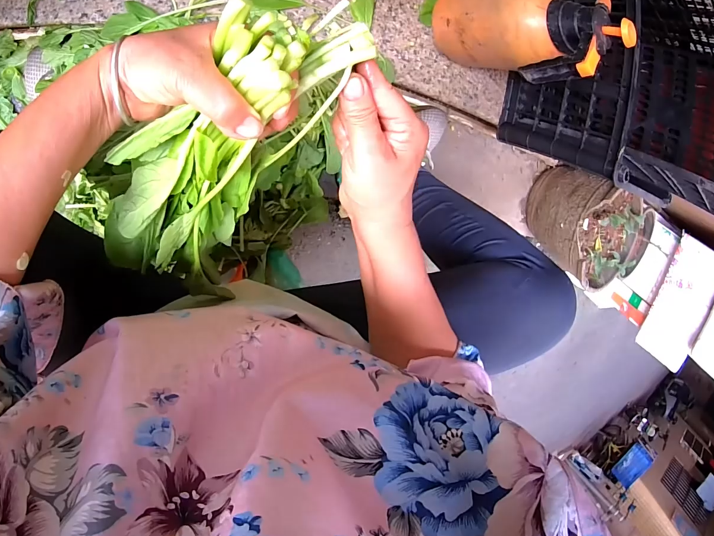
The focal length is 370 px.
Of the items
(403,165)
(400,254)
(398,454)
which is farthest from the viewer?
(400,254)

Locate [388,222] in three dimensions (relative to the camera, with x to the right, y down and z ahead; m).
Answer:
(0.022, -0.031, 0.253)

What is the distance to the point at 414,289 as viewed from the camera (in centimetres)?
30.1

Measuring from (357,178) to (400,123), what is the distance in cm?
4.8

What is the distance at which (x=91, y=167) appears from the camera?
1.194 feet

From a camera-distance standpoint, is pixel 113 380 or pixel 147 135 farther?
pixel 147 135

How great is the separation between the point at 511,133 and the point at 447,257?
1.016 feet

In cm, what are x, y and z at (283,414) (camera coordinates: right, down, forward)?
(-3.7, 7.7, 17.7)

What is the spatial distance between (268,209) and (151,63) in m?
0.384

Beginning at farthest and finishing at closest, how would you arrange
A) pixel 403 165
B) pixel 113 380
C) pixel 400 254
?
pixel 400 254 > pixel 403 165 > pixel 113 380

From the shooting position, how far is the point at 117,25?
0.314m

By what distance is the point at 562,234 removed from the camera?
2.600ft

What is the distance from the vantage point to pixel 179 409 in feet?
0.503

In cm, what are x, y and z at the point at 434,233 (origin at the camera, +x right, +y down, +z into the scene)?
(11.3, -4.8, 52.0)

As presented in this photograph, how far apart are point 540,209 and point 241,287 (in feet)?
2.680

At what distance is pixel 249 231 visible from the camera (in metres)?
0.494

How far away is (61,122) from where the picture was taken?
0.139 m

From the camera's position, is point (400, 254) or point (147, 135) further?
point (400, 254)

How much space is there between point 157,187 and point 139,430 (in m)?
0.154

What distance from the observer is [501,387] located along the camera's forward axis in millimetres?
1636

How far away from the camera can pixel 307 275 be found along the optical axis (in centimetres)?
86.4

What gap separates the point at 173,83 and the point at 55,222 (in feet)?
0.726
